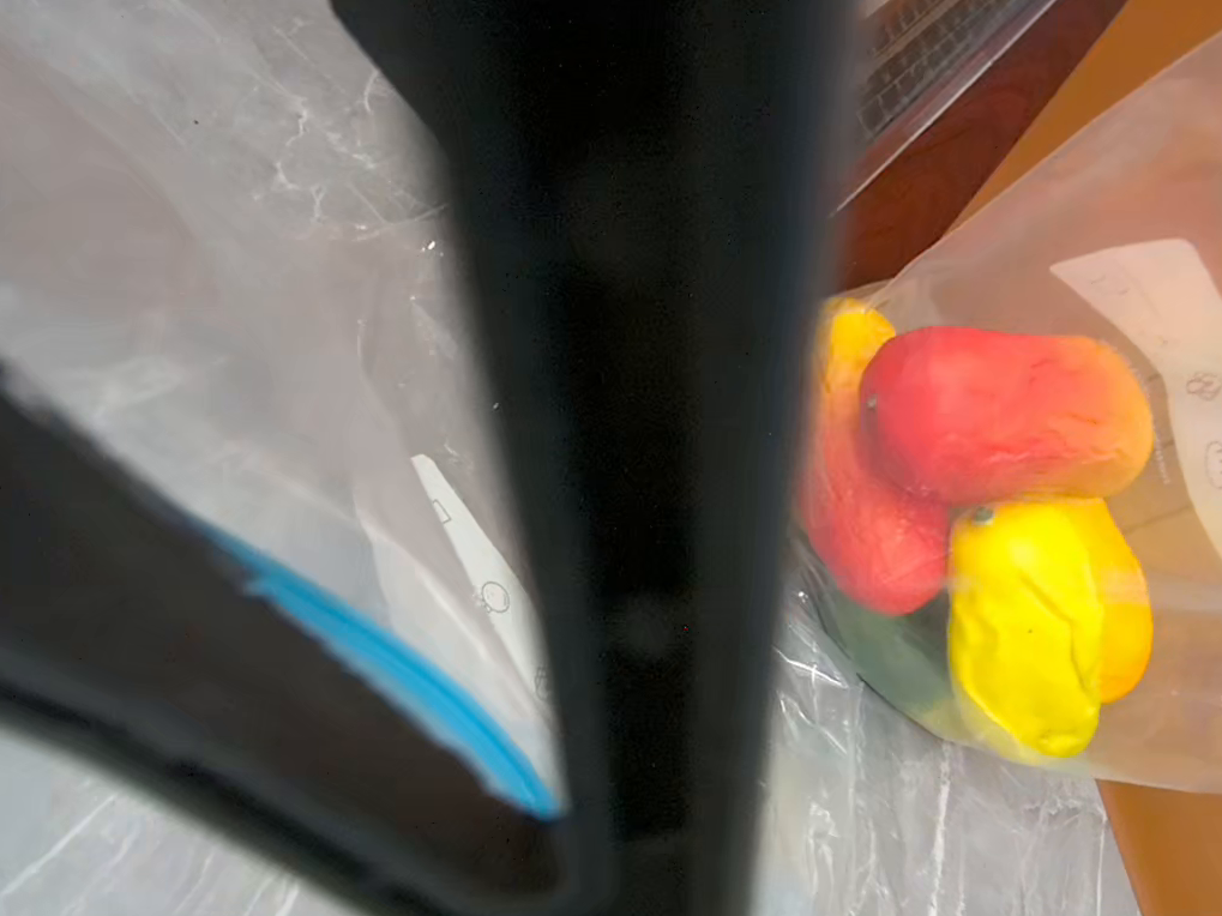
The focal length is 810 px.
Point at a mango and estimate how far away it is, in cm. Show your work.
Pixel: (998, 417)
Endpoints: (864, 416), (1150, 416)
Size in the image = 1150 - 864 = 286 px
Actual size ≈ 9.4 cm
Distance from the camera = focal length × actual size / size in the image = 810 × 9.4 / 286 = 26.6 cm
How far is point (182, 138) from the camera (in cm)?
27.0
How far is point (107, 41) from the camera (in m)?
0.267
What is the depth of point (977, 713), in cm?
32.1
